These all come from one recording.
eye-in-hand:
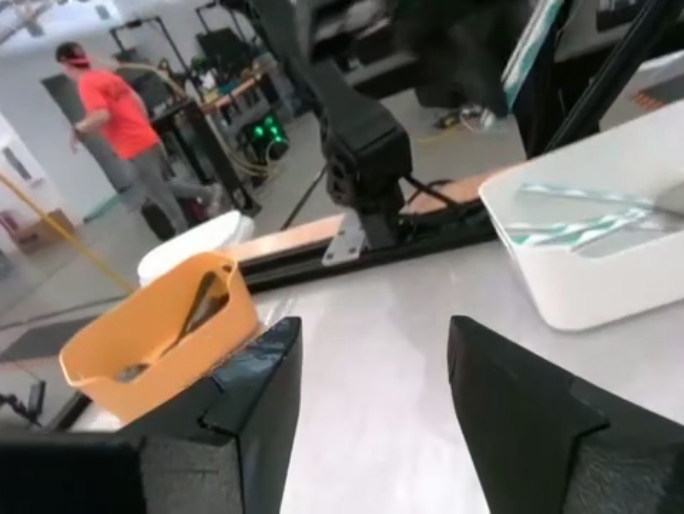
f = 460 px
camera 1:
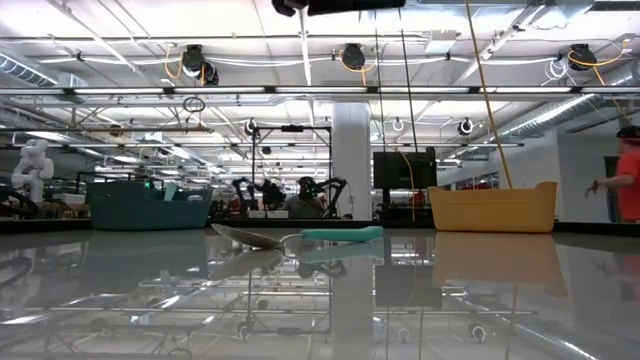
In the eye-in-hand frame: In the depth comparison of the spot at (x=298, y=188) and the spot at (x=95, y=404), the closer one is the spot at (x=95, y=404).
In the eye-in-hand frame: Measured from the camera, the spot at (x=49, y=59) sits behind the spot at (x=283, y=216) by 1.68 metres.
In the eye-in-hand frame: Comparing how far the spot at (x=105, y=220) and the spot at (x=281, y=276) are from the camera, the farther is the spot at (x=105, y=220).
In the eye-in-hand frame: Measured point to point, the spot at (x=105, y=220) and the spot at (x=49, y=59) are 1.80 metres apart.
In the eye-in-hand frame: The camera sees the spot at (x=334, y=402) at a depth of 0.38 metres.
